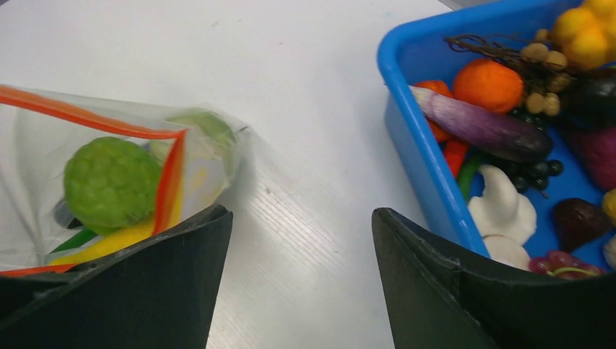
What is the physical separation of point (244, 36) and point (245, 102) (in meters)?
0.11

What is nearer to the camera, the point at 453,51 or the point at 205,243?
the point at 205,243

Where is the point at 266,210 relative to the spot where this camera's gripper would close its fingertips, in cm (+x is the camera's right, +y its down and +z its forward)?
(-4.4, 2.7, 22.6)

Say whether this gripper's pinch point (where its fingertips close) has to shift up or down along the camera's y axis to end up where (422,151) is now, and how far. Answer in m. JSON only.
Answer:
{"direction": "up", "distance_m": 0.037}

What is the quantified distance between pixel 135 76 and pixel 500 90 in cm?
46.1

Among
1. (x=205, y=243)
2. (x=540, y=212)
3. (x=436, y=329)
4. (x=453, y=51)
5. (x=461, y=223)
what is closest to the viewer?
(x=436, y=329)

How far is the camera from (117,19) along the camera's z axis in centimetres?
46.3

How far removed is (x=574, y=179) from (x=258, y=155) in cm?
39.4

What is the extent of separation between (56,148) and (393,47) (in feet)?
1.40

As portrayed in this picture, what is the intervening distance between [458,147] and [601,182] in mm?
178

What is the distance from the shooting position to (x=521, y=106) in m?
0.36

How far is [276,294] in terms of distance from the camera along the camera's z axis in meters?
0.35

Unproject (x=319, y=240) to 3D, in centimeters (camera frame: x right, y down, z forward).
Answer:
(1.7, 7.8, 36.5)

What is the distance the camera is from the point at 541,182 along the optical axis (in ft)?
1.10

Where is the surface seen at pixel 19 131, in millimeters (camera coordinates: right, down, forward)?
(-376, -55, 407)

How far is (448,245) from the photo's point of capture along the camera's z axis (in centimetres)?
9.3

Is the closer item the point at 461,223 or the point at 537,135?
the point at 461,223

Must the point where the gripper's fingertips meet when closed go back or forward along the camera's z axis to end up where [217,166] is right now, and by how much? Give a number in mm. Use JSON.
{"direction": "forward", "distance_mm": 140}

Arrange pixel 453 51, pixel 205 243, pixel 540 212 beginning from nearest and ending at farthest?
1. pixel 205 243
2. pixel 453 51
3. pixel 540 212

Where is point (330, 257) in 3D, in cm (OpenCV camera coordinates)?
(2.8, 9.7, 35.9)

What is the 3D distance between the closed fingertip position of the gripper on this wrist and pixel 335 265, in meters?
0.23

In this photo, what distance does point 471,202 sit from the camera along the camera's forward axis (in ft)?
1.19

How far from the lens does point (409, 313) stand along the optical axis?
0.10 metres

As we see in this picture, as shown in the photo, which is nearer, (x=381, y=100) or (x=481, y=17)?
(x=481, y=17)

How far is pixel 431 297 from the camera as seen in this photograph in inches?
3.19

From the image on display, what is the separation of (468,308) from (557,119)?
16.85 inches

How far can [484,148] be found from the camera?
0.33 metres
